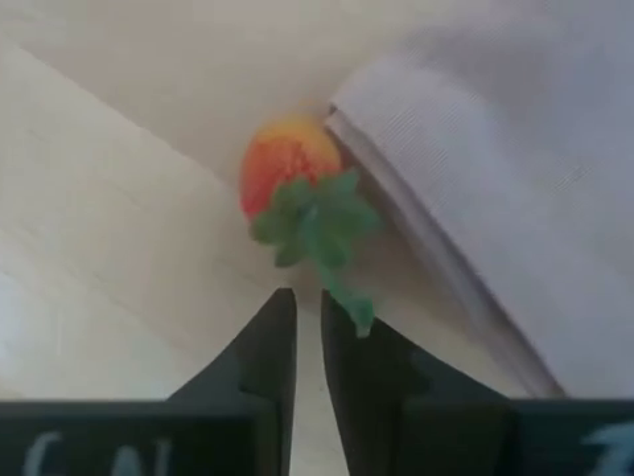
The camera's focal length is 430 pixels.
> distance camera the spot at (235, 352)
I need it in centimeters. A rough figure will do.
7 cm
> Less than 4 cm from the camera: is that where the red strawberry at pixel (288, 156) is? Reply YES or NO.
NO
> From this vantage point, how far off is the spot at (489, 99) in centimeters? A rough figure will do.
9 cm
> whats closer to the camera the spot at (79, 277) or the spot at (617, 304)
the spot at (617, 304)
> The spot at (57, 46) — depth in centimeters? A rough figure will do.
10 cm
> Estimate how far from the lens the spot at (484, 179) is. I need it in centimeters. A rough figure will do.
8 cm
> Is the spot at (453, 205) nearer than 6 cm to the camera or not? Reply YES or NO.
NO
